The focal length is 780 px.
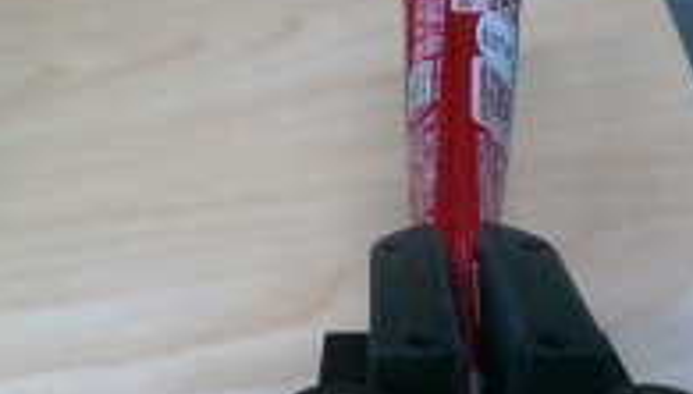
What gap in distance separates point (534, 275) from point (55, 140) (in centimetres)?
18.9

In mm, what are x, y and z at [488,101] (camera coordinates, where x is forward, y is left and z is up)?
(137, -25, 17)

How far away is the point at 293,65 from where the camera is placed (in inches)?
9.37

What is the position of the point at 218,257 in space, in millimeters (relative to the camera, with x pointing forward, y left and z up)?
(199, 32, -16)

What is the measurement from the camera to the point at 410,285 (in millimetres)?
92

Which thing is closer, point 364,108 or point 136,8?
point 364,108

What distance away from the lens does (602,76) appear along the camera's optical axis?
0.207m

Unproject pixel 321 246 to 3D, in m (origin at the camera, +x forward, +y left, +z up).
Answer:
(0.193, 0.006, -0.013)

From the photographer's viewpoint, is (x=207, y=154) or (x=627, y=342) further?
(x=207, y=154)

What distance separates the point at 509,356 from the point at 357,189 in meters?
0.125

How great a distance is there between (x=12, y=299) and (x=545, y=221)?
5.48 inches

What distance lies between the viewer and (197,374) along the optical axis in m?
0.179

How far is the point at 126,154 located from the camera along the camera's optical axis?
0.231m

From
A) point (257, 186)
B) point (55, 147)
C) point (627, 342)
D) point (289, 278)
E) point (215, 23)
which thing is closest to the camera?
point (627, 342)

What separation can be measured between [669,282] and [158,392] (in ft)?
0.389

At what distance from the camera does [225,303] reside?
19.0 cm

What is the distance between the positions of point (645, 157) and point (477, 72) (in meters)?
0.072

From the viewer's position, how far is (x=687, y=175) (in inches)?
7.13

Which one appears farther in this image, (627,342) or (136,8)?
(136,8)

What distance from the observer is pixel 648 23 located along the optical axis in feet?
0.705

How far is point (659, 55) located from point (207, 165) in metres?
0.127

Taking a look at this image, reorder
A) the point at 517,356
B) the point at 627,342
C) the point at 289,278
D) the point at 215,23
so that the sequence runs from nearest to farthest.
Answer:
the point at 517,356 < the point at 627,342 < the point at 289,278 < the point at 215,23

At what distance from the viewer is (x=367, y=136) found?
0.697ft
